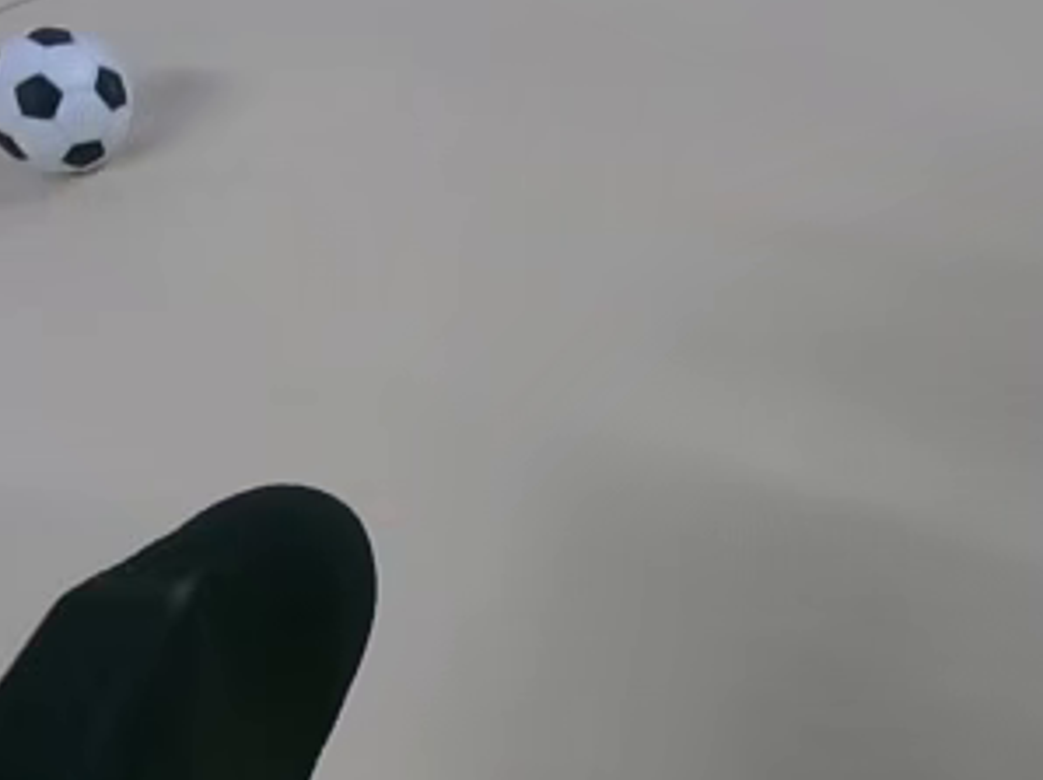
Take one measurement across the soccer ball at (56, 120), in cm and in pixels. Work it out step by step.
Real span ~ 2.4 cm
Edge pixels: (56, 29), (56, 173)
Span in pixels = 173 - 29 = 144 px
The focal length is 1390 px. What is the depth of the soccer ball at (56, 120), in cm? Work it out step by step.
Distance from the camera = focal length * real span / span in pixels = 1390 * 2.4 / 144 = 23.2 cm
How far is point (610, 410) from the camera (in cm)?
17.1
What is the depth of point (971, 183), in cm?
19.9
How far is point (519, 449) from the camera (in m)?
0.17
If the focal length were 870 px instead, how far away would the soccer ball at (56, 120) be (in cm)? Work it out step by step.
Distance from the camera = focal length * real span / span in pixels = 870 * 2.4 / 144 = 14.5 cm
